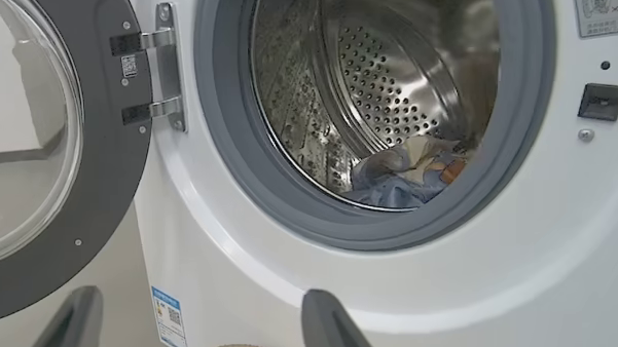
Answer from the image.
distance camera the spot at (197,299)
It's roughly 64.4 centimeters from the lens.

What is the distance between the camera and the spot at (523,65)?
The spot at (523,65) sits about 36.9 centimeters away.

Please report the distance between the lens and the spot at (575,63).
35.8 centimeters from the camera.

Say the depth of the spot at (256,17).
About 54.0 centimeters from the camera.

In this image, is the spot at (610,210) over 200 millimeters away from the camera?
Yes

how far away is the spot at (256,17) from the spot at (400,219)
Just about 25.2 centimeters.

